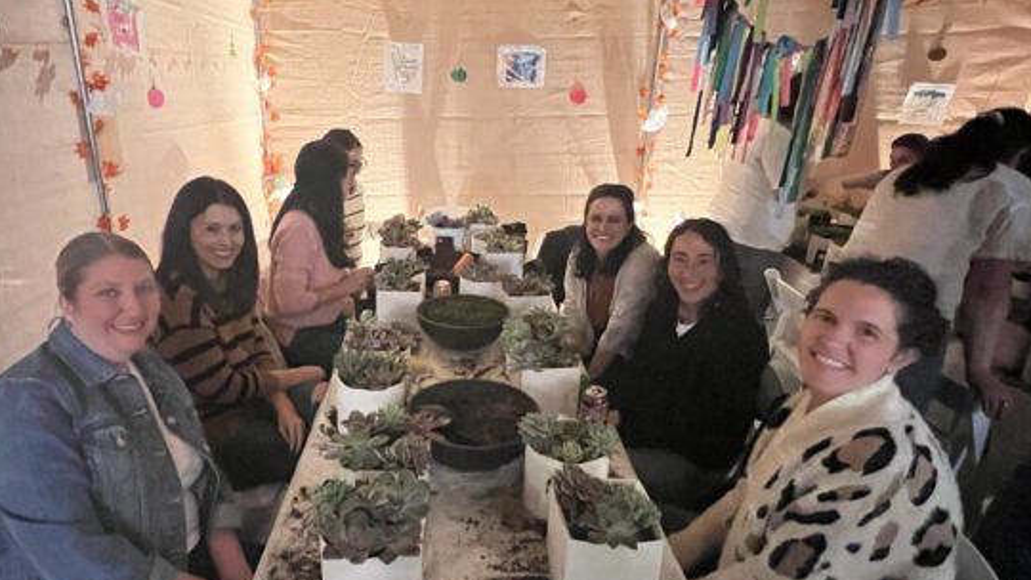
- d(the small bowl of soil seen at 476,422, the woman smiling seen at 837,533): 0.74 m.
- the woman smiling seen at 837,533 range from camera: 1.34 m.
- camera depth of the small bowl of soil seen at 476,422: 1.71 m.
